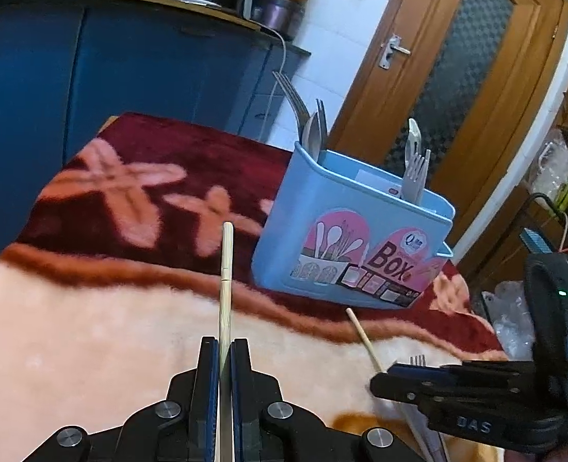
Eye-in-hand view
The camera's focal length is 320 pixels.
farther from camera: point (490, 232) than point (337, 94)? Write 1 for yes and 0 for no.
0
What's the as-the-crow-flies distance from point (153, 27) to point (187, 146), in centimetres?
43.4
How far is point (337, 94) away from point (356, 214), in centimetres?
144.3
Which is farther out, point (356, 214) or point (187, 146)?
point (187, 146)
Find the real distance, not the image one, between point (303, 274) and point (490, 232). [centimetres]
138.0
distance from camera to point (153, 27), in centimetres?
58.1
